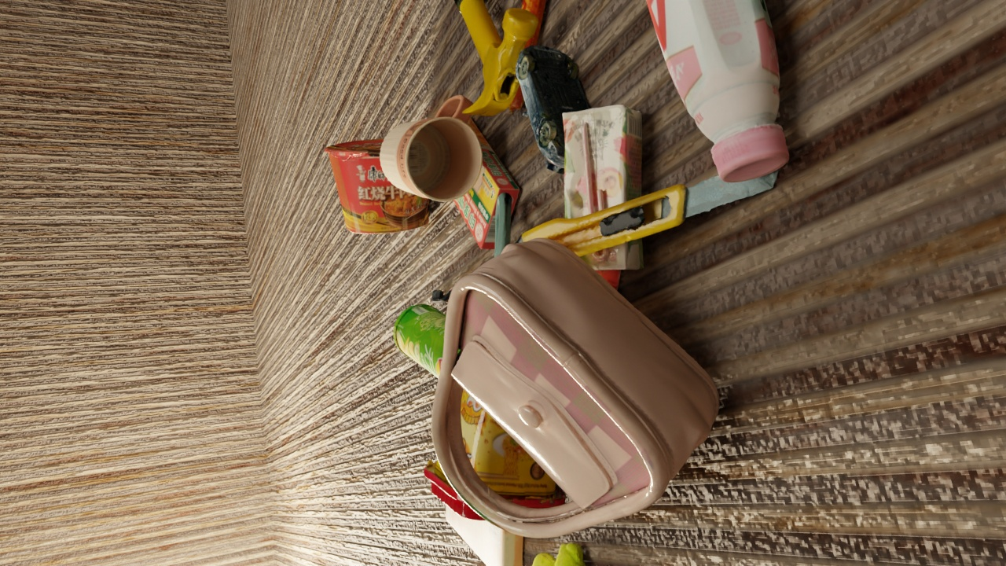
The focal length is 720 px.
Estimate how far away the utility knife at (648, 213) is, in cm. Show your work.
Opposite edges: (540, 238), (776, 171)
Physical size across the line of sight ≈ 16.9 cm
Size in pixels = sqrt((776 - 540)^2 + (238 - 171)^2) = 245 px
Distance from the camera = focal length * physical size / size in pixels = 720 * 16.9 / 245 = 49.7 cm
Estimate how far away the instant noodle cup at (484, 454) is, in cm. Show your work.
Opposite edges: (461, 398), (564, 502)
Physical size across the line of sight ≈ 13.8 cm
Size in pixels = sqrt((564 - 461)^2 + (502 - 398)^2) = 146 px
Distance from the camera = focal length * physical size / size in pixels = 720 * 13.8 / 146 = 68.1 cm
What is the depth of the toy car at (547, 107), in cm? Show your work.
Opposite edges: (524, 49), (562, 171)
Physical size across the line of sight ≈ 10.7 cm
Size in pixels = sqrt((562 - 524)^2 + (171 - 49)^2) = 128 px
Distance from the camera = focal length * physical size / size in pixels = 720 * 10.7 / 128 = 60.2 cm
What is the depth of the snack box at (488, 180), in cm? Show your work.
Opposite edges: (469, 121), (491, 248)
Physical size across the line of sight ≈ 14.1 cm
Size in pixels = sqrt((491 - 469)^2 + (248 - 121)^2) = 129 px
Distance from the camera = focal length * physical size / size in pixels = 720 * 14.1 / 129 = 78.7 cm
